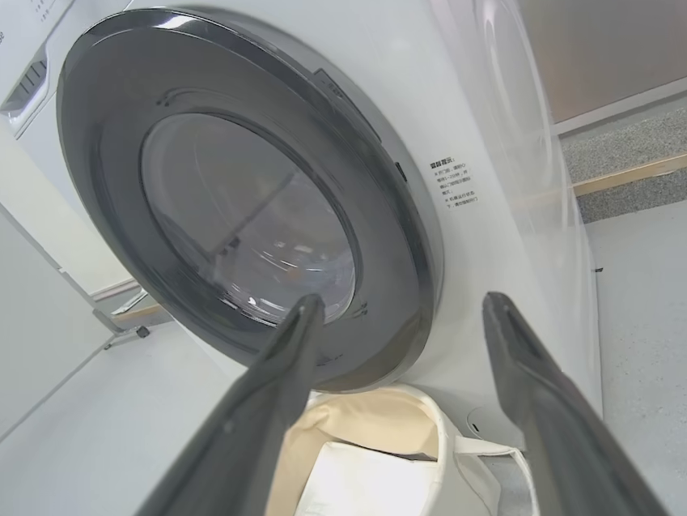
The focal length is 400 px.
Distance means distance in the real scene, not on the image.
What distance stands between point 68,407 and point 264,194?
1.833m

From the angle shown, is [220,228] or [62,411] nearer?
[220,228]

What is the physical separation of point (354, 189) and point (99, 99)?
31.1cm

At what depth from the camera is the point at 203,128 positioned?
0.444 meters

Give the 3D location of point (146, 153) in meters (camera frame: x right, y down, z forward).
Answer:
(-0.240, -0.128, 0.518)

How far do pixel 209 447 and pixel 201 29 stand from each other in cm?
35.5

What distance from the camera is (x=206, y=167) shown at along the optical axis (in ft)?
1.652

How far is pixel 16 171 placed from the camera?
1.892 m

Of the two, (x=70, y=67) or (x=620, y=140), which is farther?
(x=620, y=140)

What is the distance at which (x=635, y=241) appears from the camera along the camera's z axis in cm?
79.7

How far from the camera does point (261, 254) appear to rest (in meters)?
0.587

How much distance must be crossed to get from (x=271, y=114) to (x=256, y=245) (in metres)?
0.256

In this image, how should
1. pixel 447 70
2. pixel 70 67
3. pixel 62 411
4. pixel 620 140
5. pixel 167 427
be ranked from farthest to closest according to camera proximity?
pixel 62 411 → pixel 167 427 → pixel 620 140 → pixel 70 67 → pixel 447 70

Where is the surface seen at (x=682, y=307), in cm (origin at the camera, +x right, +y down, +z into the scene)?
(59.0, 8.9, 60.9)

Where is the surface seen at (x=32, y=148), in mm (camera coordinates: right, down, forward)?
(-446, -158, 622)

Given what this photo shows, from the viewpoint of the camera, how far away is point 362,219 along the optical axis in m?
0.378

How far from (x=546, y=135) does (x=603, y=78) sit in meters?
0.675

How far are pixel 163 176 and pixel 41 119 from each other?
0.636ft

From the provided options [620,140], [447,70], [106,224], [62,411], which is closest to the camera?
[447,70]

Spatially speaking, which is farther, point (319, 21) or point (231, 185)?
point (231, 185)

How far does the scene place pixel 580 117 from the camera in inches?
42.03

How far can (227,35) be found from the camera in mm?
323

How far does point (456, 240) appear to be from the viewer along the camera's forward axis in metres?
0.388
